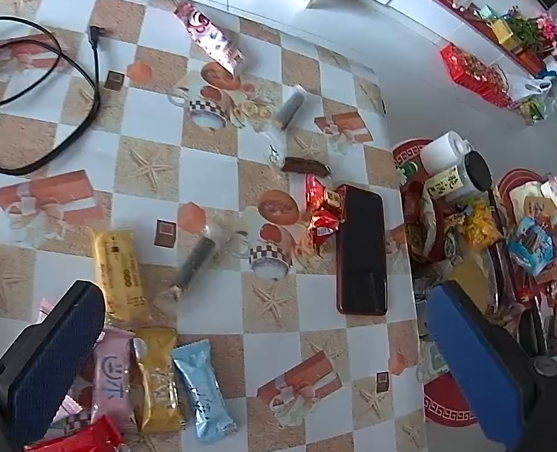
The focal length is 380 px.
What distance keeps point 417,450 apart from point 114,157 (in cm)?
51.6

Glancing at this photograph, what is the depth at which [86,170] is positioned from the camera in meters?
0.320

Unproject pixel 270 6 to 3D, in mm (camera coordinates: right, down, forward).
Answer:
(-26, -858, 1328)

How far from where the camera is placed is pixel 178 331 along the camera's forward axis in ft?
1.080

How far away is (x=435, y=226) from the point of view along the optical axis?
76.2 cm

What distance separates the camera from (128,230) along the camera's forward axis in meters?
0.323

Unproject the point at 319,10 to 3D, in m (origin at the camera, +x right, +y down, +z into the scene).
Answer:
(0.187, -0.936, 1.483)

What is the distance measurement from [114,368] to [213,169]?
22.1 centimetres

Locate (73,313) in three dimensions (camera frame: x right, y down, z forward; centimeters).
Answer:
(-5.4, 2.5, 9.0)

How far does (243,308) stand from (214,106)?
223 mm

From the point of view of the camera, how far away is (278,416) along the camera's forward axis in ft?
1.163

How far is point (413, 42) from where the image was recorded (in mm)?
1854

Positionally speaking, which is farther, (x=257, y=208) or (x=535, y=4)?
(x=535, y=4)

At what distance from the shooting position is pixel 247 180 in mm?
410

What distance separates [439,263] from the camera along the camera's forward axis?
2.277 ft

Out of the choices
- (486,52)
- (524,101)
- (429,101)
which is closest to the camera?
(429,101)

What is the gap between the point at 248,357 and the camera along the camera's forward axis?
357mm

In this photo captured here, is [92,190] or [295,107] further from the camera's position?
[295,107]

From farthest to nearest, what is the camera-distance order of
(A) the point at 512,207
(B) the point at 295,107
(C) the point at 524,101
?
(C) the point at 524,101, (A) the point at 512,207, (B) the point at 295,107

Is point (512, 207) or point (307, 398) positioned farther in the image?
point (512, 207)

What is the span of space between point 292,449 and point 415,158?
2.542 feet

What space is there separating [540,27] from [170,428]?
2969 mm

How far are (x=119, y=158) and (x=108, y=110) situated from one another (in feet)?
0.178
